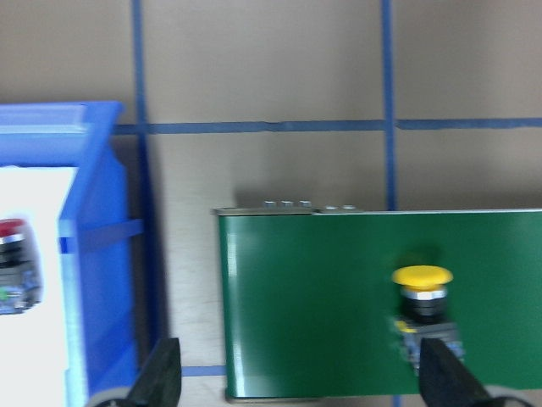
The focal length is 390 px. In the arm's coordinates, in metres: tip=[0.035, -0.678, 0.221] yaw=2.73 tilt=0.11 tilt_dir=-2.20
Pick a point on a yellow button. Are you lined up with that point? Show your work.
Yellow button: pixel (417, 277)
Spot straight below the gripper: (286, 274)
Error right in the picture ≈ 0.104 m
Error up in the picture ≈ -0.004 m
Picture right, in the arm's axes = (cos(yaw), sin(yaw)) = (cos(2.73), sin(2.73)) = (-0.916, 0.400)
Picture up, in the arm's axes = (-sin(yaw), cos(yaw)) = (-0.400, -0.916)
Move = error right × picture right + error up × picture up = 0.104 × (-0.916, 0.400) + (-0.004) × (-0.400, -0.916) = (-0.094, 0.045) m
Target = tip + move = (0.035, -0.678) + (-0.094, 0.045) = (-0.059, -0.633) m
Distance to move = √((-0.094)² + 0.045²) = 0.104 m
Lined up (within 0.02 m)? 0.104 ≥ 0.02, so no
